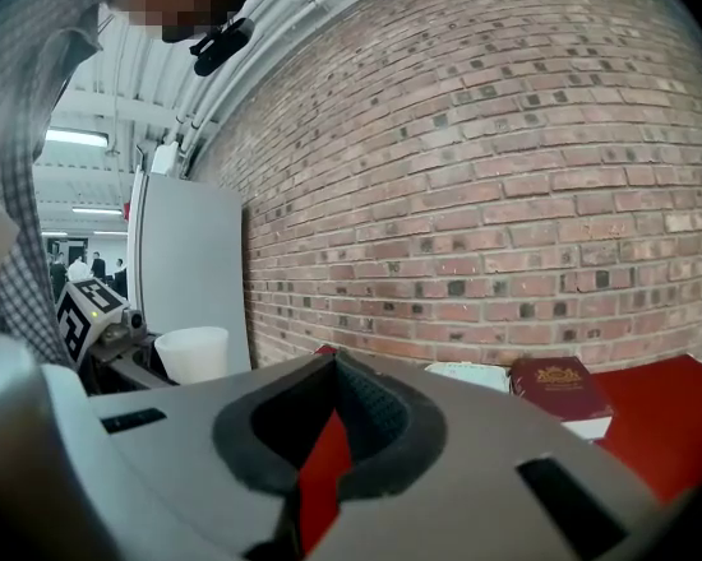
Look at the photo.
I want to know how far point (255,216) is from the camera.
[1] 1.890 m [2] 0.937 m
2
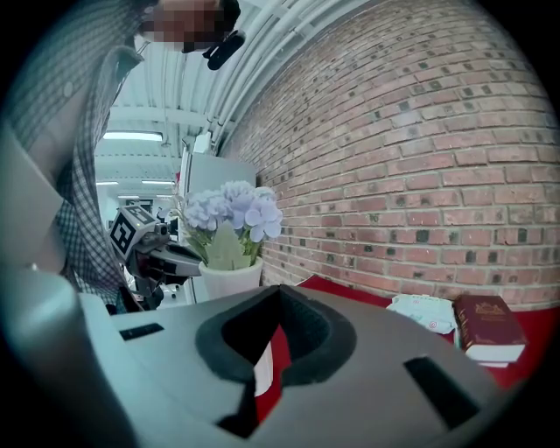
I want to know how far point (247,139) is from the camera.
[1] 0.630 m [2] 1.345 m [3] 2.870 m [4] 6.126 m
2
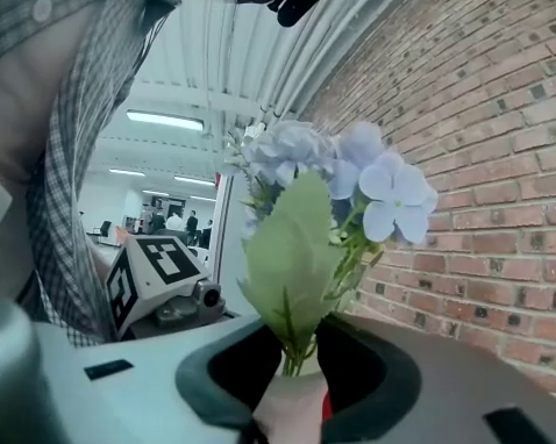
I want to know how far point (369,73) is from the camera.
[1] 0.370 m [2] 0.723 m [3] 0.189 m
2
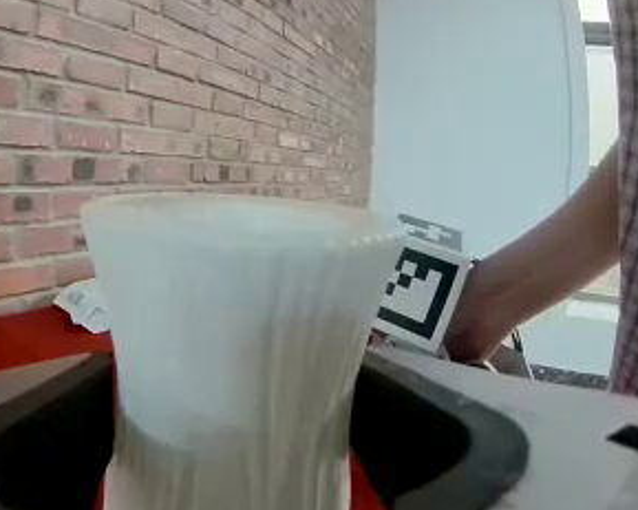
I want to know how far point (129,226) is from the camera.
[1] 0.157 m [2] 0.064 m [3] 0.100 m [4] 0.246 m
2
